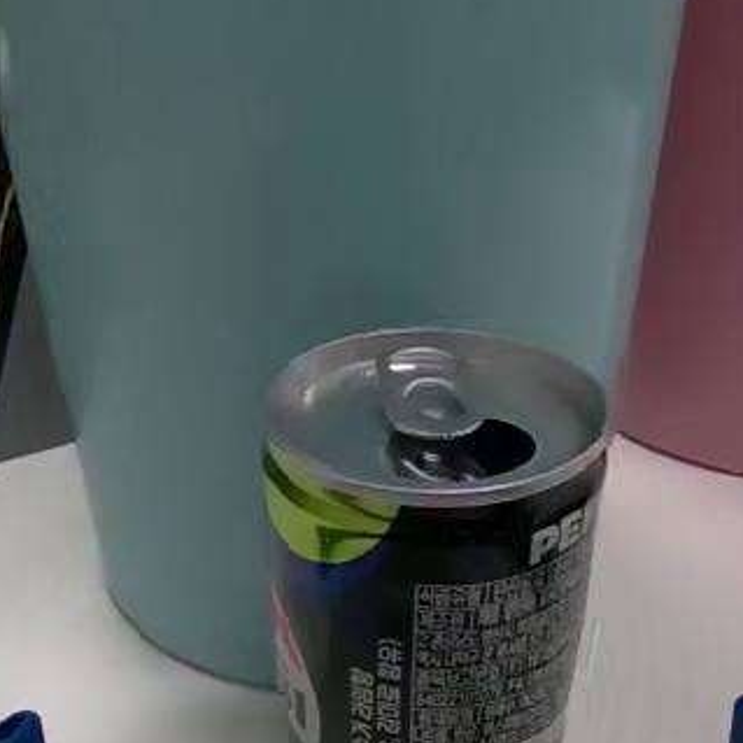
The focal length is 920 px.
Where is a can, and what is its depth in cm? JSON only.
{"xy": [434, 634], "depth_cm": 12.8}
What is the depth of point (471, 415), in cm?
13.6
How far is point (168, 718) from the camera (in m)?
0.221
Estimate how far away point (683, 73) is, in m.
0.262
